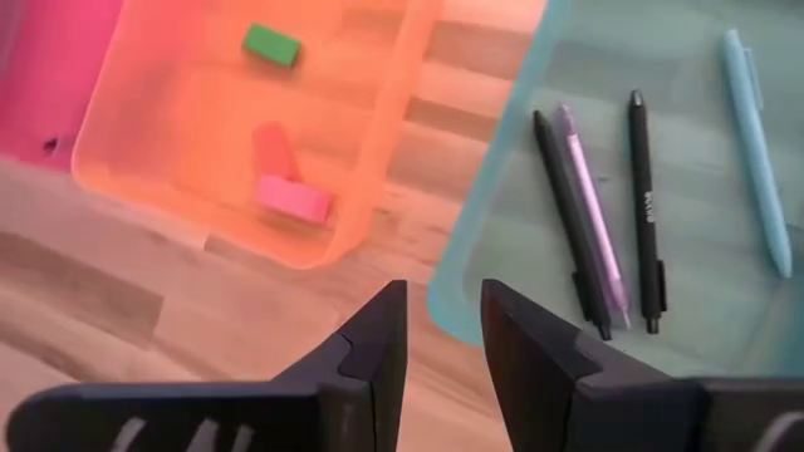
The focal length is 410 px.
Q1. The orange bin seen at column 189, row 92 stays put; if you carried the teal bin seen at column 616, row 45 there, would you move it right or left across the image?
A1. left

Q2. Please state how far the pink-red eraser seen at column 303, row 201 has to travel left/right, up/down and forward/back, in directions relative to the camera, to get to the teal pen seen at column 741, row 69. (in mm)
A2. right 271 millimeters, up 76 millimeters and back 41 millimeters

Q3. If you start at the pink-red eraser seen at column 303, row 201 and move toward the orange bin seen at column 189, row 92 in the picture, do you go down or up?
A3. up

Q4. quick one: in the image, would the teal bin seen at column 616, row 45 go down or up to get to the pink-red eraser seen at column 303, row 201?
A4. down

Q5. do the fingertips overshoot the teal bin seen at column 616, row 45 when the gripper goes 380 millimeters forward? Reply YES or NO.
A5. YES

